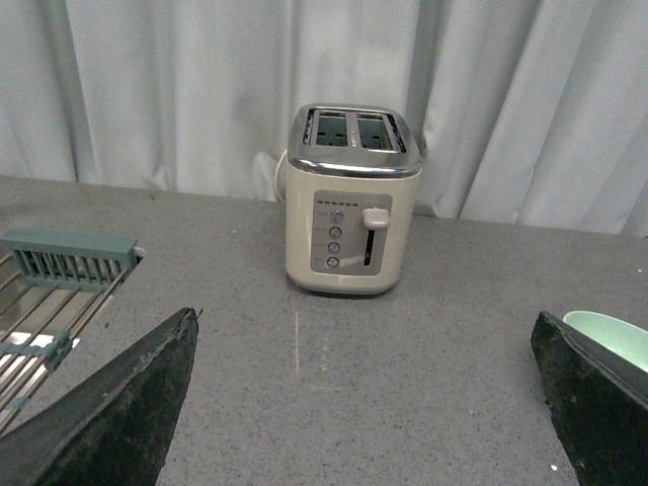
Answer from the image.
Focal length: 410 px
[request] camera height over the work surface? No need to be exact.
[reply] It's 334 millimetres up.
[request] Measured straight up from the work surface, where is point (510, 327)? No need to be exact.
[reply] Its height is 0 millimetres.
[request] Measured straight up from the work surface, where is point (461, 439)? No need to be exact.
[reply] Its height is 0 millimetres.
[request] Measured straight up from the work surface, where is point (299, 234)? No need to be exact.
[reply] It's 95 millimetres up.
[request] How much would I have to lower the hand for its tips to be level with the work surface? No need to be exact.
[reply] The tips are 265 millimetres up.
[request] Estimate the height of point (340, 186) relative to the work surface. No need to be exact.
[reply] Its height is 162 millimetres.
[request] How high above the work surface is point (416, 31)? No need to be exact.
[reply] Its height is 295 millimetres.
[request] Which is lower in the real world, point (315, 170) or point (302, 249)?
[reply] It's point (302, 249).
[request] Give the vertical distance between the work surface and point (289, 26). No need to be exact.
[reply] Its height is 290 millimetres.
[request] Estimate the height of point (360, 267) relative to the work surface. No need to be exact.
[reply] It's 60 millimetres up.
